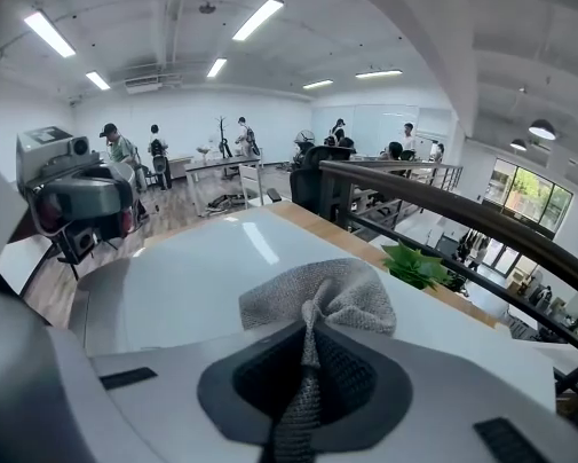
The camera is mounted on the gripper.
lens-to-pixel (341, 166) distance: 3 ft
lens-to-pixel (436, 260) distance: 1 ft
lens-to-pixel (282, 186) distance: 15 ft
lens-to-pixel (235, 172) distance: 17 ft
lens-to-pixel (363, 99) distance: 14 ft
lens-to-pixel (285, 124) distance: 19 ft
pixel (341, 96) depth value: 16 ft
